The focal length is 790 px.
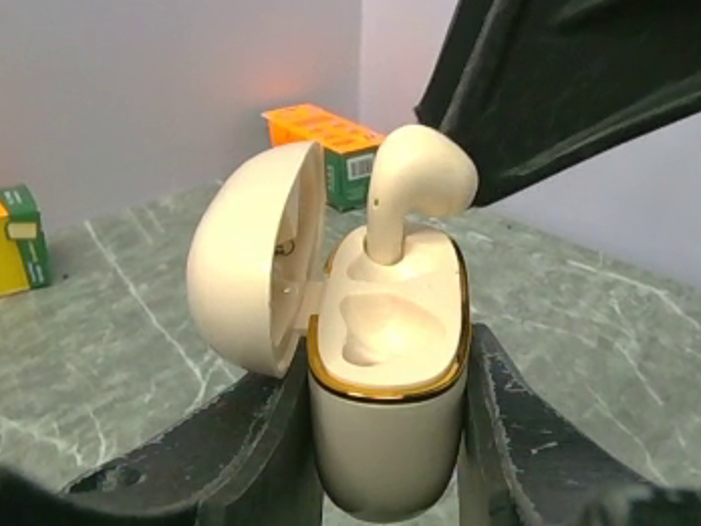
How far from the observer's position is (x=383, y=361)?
110 mm

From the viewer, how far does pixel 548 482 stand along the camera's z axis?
77mm

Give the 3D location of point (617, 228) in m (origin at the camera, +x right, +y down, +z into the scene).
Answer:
(0.283, -0.036, 0.811)

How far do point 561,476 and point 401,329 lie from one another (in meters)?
0.043

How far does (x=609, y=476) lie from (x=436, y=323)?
0.042m

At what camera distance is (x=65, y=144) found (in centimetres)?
78.7

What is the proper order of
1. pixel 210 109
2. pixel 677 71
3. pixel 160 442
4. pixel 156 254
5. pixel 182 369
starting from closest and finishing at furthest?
1. pixel 160 442
2. pixel 677 71
3. pixel 182 369
4. pixel 156 254
5. pixel 210 109

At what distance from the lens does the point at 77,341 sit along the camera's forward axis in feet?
2.089

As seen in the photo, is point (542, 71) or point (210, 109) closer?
point (542, 71)

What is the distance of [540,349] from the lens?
0.630m

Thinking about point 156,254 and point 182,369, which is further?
point 156,254

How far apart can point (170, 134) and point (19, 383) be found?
1.168 ft

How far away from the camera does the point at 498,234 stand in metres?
0.817

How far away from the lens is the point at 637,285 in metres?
0.723

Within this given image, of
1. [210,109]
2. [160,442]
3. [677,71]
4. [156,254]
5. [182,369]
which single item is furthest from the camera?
[210,109]

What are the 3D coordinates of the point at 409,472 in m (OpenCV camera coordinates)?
(0.008, 0.029, 0.110)

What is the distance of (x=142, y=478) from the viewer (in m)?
0.078

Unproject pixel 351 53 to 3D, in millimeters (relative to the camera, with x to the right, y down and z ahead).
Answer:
(3, -263, 991)

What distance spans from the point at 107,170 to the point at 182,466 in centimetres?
78.8

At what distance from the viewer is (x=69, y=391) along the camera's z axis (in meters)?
0.580

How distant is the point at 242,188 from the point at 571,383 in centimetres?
51.8

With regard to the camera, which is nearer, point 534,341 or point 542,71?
point 542,71
